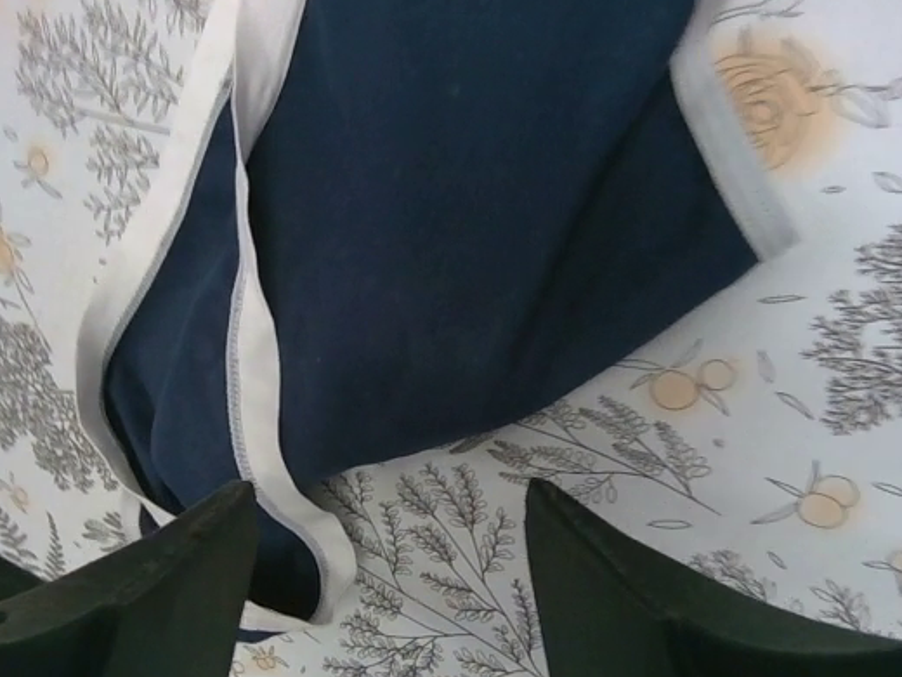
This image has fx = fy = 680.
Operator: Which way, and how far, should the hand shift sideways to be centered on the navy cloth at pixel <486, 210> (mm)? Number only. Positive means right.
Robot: +22
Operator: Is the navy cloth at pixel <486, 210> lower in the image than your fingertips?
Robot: no
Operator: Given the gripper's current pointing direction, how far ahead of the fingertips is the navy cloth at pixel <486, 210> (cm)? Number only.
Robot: 5.4
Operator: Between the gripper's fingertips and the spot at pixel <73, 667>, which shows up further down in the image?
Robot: the spot at pixel <73, 667>
